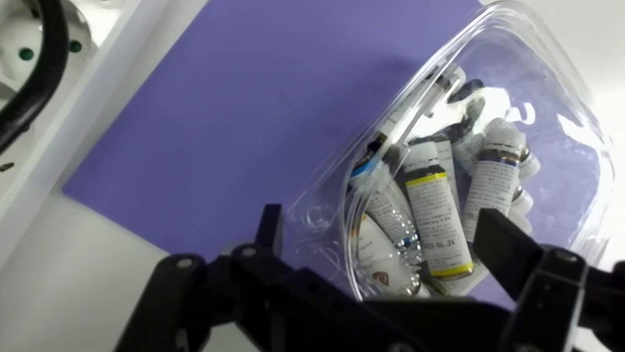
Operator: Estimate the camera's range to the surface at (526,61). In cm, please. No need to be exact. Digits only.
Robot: 28
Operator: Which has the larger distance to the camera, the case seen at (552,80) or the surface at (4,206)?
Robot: case seen at (552,80)
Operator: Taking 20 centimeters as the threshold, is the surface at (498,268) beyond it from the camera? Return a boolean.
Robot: False
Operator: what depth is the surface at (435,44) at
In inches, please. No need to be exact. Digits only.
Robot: 10
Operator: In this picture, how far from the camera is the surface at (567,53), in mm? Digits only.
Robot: 295
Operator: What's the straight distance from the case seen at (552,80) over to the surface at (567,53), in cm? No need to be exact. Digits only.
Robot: 3
